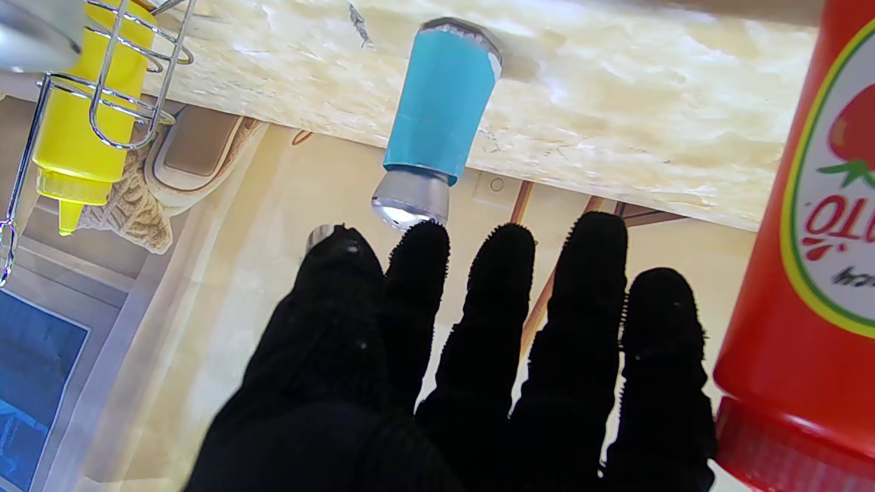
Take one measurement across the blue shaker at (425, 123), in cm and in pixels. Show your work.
Physical size ~ 3.8 cm
Edges: (395, 115), (474, 137)
Apparent size = sqrt((474 - 395)**2 + (137 - 115)**2) = 82 px
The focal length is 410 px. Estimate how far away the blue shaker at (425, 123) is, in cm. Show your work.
Depth = focal length * physical size / apparent size = 410 * 3.8 / 82 = 19.0 cm
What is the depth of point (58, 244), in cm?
55.4
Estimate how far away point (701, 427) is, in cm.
10.3
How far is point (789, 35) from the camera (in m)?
0.130
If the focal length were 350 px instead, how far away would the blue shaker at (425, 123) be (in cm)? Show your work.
Depth = focal length * physical size / apparent size = 350 * 3.8 / 82 = 16.2 cm
